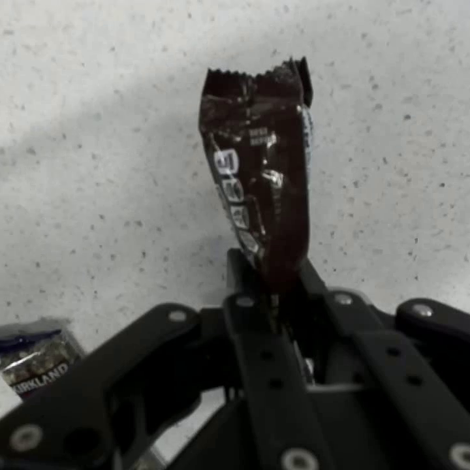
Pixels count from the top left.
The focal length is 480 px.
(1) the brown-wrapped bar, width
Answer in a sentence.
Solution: Side to side, the width of the brown-wrapped bar is about 2.5 cm.
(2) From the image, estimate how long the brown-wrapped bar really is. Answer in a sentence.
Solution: The estimate for the length of the brown-wrapped bar is 5.3 cm.
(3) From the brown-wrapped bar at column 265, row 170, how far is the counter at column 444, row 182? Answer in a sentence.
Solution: Measured in 3D, the distance from the brown-wrapped bar to the counter is 10.3 cm.
